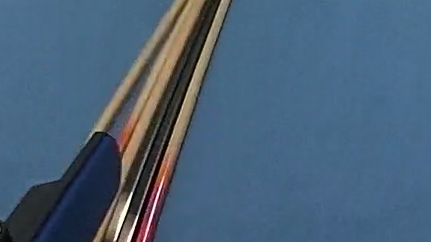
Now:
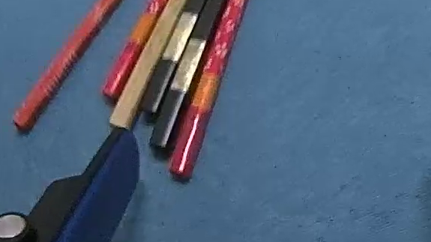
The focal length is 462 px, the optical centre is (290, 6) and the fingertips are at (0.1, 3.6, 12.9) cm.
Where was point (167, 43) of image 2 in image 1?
[109, 223]
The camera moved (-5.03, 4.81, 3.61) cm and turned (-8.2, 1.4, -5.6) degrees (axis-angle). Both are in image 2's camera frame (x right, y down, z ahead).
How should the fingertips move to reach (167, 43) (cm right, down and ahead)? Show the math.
Same point in image 1: (109, 223)
Lens distortion: too large to triangulate
Estimated depth ≈ 15.4 cm
Right of the camera = (x - centre x) × depth / focal length = (167 - 290) × 15.4 / 462 = -4.1 cm
Down from the camera = (y - centre y) × depth / focal length = (43 - 6) × 15.4 / 462 = 1.2 cm
Offset = (right, down, depth) - fingertips = (-4.1, 1.2, 15.4) - (0.1, 3.6, 12.9) = (-4.2, -2.4, 2.5) cm
If I closed now, would that point be between the fingertips? no
